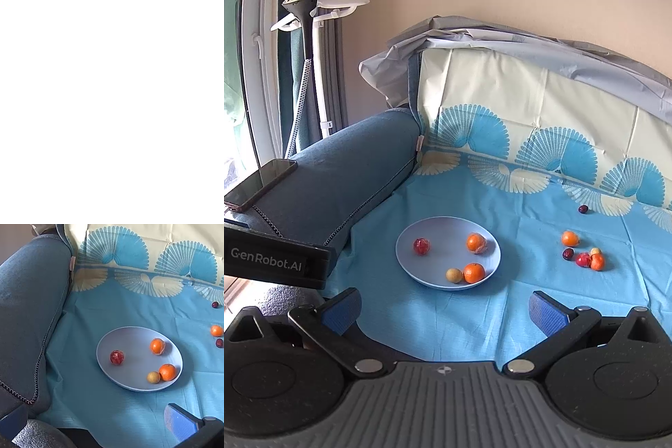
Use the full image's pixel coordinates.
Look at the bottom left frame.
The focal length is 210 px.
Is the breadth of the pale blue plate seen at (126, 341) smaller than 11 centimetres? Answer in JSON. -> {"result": false}
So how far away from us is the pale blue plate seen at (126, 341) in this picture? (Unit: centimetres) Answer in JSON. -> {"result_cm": 51.6}
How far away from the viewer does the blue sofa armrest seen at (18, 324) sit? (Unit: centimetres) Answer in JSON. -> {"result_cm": 36.6}
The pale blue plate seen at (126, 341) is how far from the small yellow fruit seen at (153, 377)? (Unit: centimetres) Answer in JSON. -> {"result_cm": 13.0}
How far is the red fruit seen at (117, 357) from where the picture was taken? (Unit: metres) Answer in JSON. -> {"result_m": 0.456}
